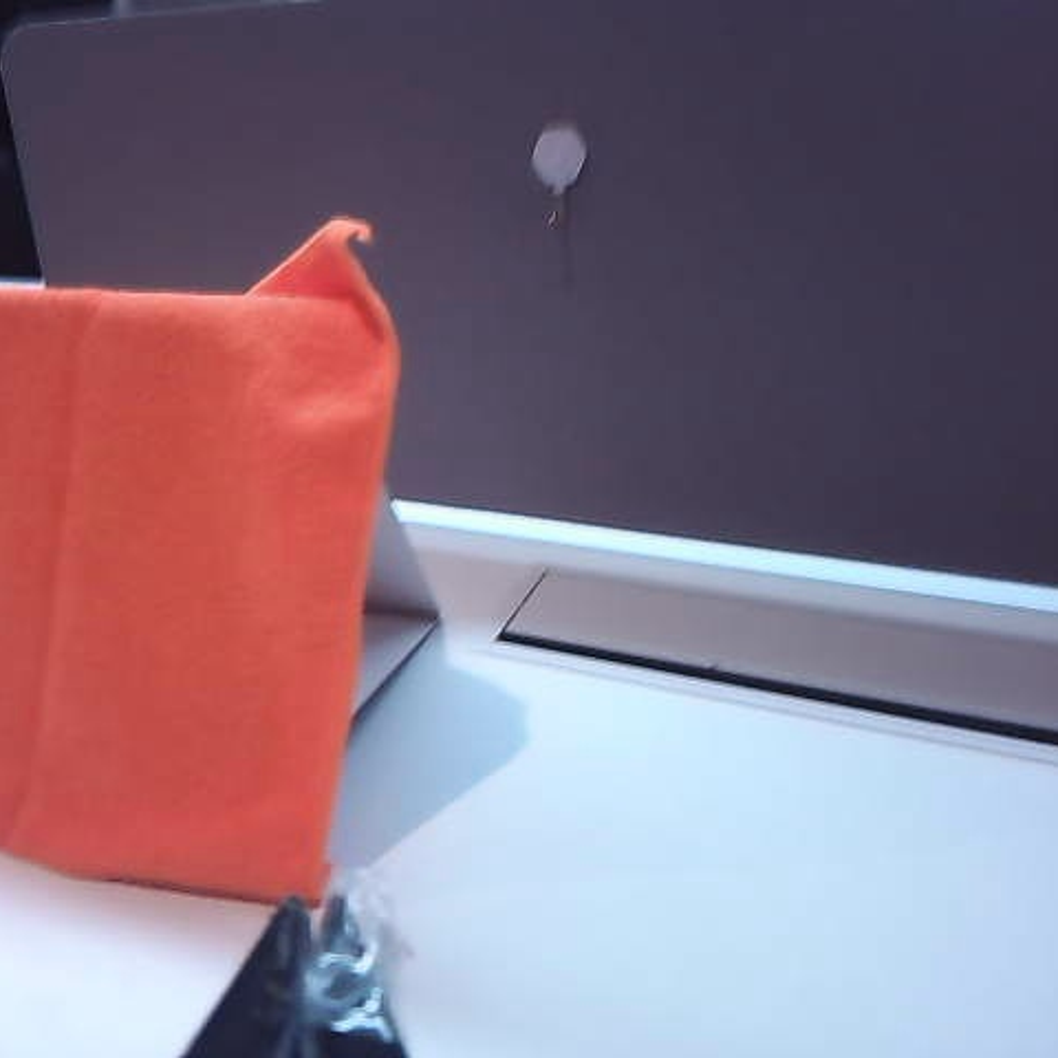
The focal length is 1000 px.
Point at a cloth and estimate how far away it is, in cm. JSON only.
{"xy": [91, 574], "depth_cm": 42.4}
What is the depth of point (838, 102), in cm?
51.2
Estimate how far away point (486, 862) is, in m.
0.42
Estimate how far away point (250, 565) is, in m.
0.39
